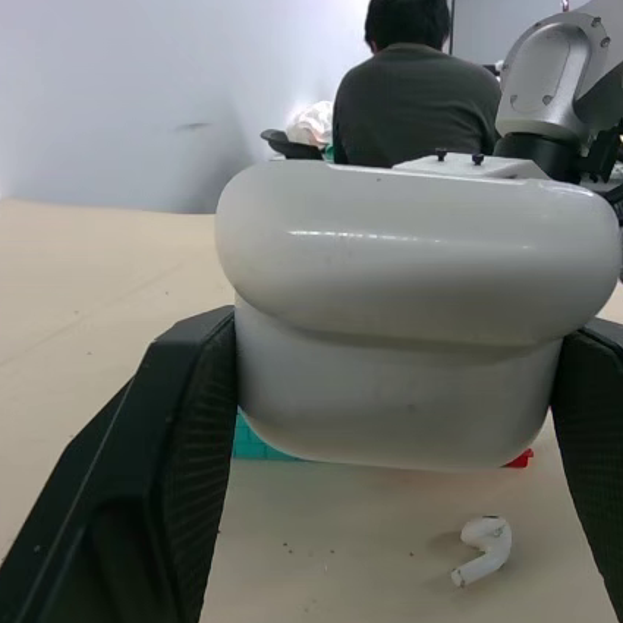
### 10 centimetres: is the case located at <419, 311> wider than that?
no

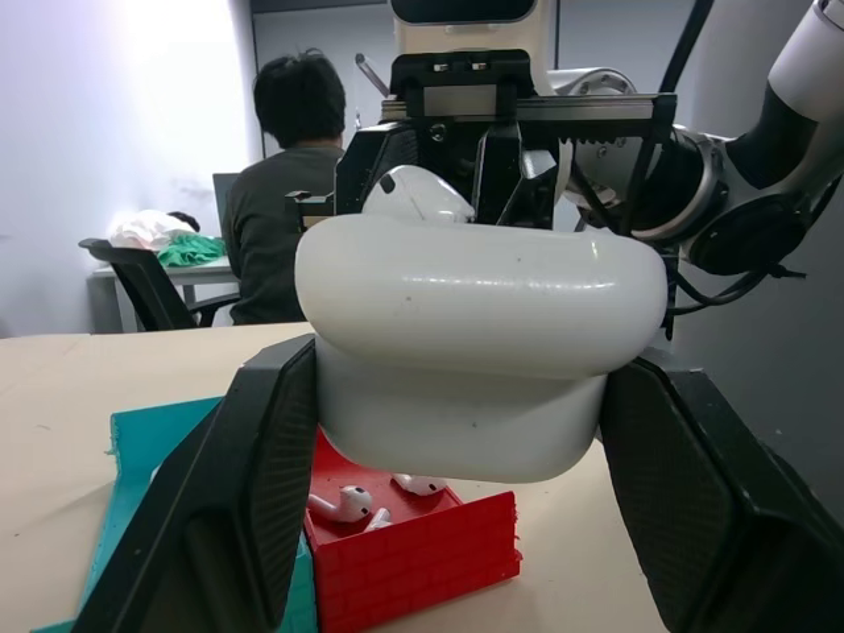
### 2.1 centimetres: is the white case located at <479, 344> wider than that?
yes

